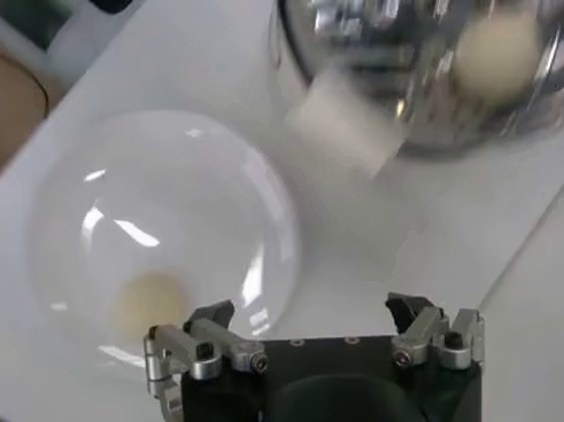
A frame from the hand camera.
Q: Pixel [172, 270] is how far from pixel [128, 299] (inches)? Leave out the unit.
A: 2.5
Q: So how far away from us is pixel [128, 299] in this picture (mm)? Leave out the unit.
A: 459
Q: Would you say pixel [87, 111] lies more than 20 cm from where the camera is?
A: Yes.
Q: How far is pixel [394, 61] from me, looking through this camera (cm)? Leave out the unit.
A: 34.5
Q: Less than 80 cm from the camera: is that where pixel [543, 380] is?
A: Yes.
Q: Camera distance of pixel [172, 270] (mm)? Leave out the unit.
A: 468
